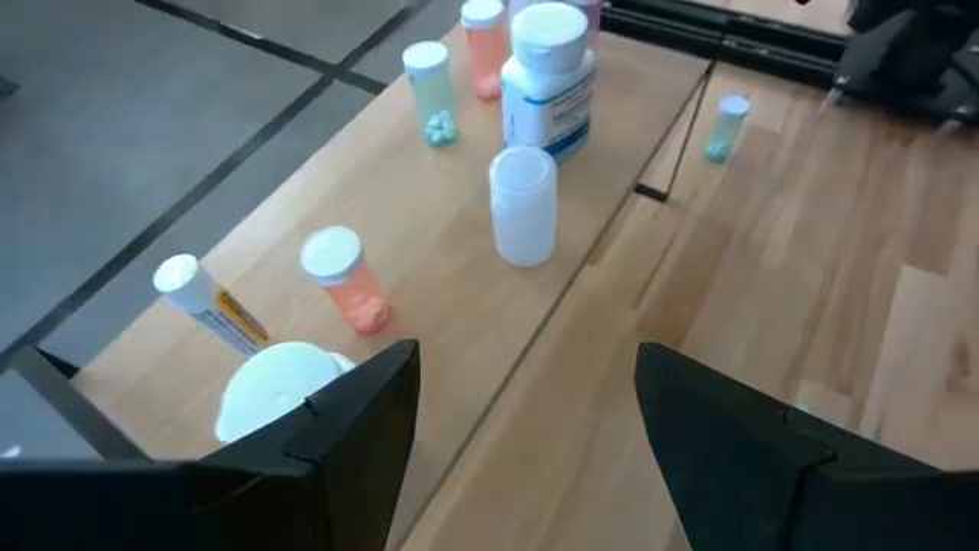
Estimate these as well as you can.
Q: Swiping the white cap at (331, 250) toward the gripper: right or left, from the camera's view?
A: right
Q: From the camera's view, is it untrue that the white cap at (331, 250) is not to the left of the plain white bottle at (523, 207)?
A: yes
